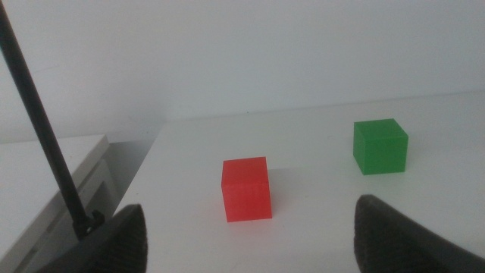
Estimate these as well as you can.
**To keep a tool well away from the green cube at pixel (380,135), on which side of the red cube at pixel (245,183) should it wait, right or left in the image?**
Left

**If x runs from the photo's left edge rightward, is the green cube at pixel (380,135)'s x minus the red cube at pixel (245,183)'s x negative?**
No

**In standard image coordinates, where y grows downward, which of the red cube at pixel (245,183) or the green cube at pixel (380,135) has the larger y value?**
The red cube

